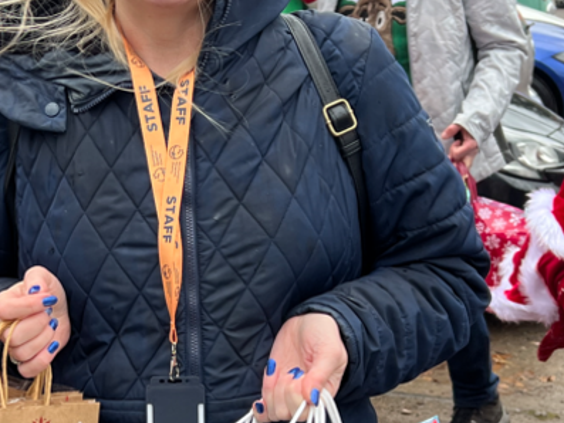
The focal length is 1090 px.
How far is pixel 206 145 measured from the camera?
5.09ft

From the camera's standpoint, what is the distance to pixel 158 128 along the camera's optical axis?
1.54m

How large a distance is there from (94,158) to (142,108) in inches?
3.9

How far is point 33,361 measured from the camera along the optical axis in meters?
1.46

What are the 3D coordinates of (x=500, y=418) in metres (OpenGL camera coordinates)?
(0.81, -0.78, -4.31)

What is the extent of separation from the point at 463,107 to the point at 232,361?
2.32 metres

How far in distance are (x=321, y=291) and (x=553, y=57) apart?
7.44 m

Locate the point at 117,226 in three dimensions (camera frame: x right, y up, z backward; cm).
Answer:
(-23, -2, -152)

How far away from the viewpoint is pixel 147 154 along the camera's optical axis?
1.53 meters

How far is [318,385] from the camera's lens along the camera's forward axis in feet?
4.68

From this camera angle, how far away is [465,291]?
1683 mm

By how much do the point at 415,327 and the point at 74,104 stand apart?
0.58 metres

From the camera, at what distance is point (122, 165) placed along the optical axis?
153 centimetres

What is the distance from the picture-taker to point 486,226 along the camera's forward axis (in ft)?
13.0

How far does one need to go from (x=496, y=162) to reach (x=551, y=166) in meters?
1.71

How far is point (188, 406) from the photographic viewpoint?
1.51m

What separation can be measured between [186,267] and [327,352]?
230mm

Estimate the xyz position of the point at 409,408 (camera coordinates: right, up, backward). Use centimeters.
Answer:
(51, -81, -467)
